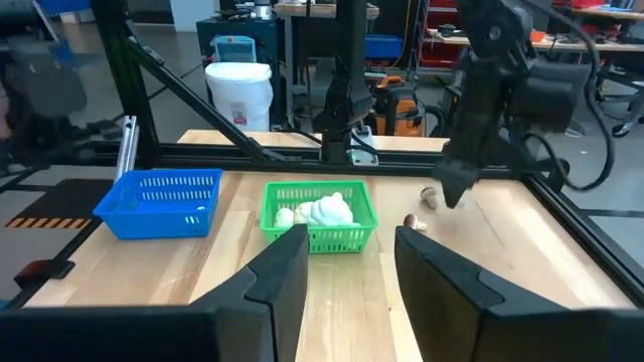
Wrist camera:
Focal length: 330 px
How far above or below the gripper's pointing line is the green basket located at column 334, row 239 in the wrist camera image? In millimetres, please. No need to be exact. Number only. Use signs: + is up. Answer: -167
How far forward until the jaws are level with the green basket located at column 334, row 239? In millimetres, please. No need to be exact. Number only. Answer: 281
